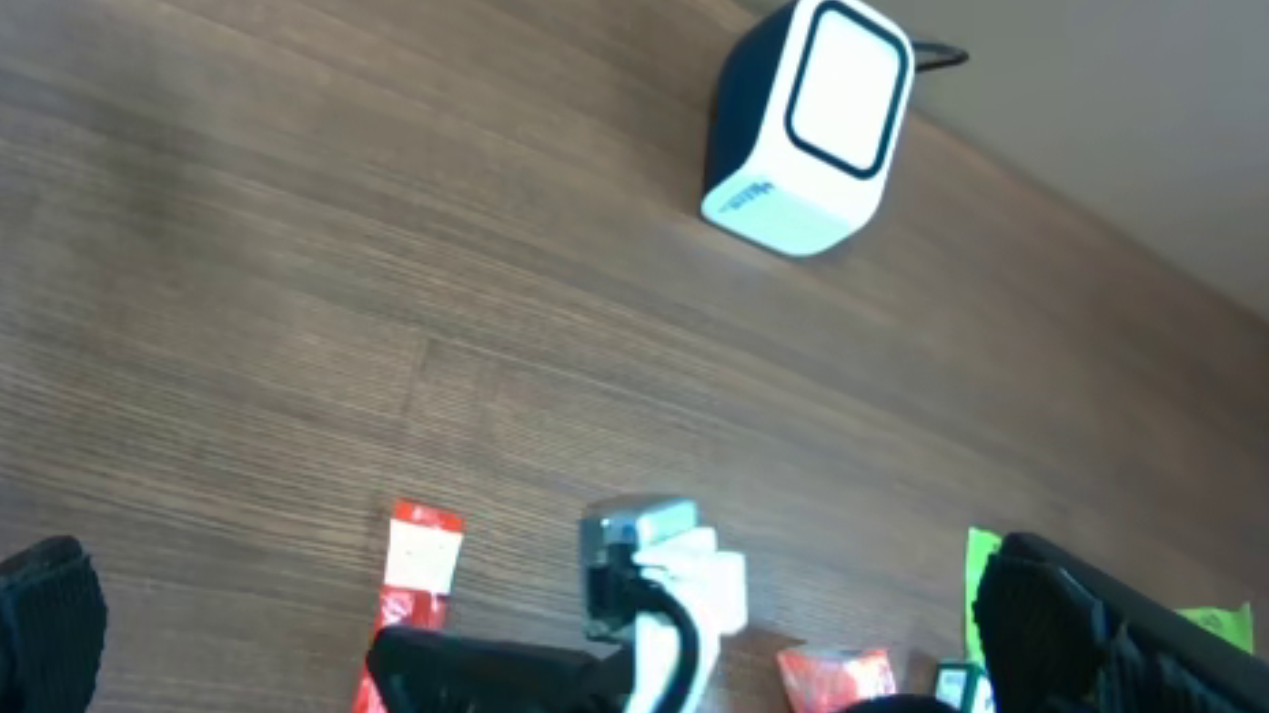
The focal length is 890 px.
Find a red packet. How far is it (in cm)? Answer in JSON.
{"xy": [830, 678], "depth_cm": 40.7}
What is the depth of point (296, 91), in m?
0.40
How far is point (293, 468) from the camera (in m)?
0.35
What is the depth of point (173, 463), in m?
0.33
